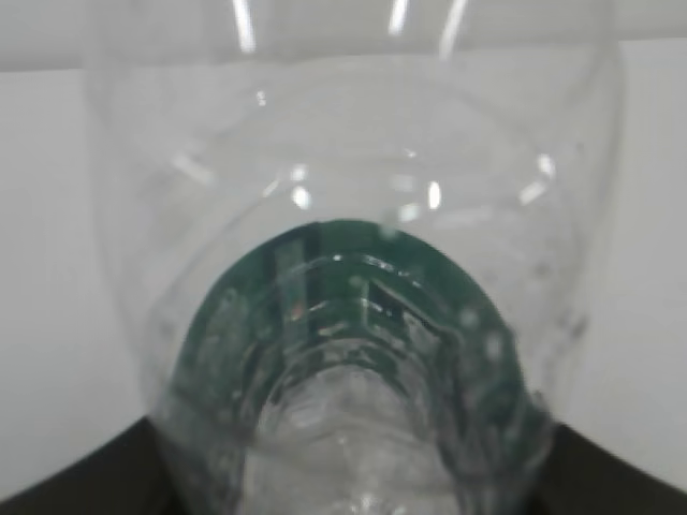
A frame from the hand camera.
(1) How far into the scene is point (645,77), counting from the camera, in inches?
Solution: 13.9 inches, roughly.
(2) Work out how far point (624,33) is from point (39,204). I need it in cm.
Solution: Just about 42.4 centimetres.
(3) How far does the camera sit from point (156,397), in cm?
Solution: Depth: 20.2 centimetres.
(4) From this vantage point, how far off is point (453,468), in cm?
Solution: Maybe 10.1 centimetres.
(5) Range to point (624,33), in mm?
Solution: I'd estimate 407 millimetres.
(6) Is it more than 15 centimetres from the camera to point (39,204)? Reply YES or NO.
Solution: YES
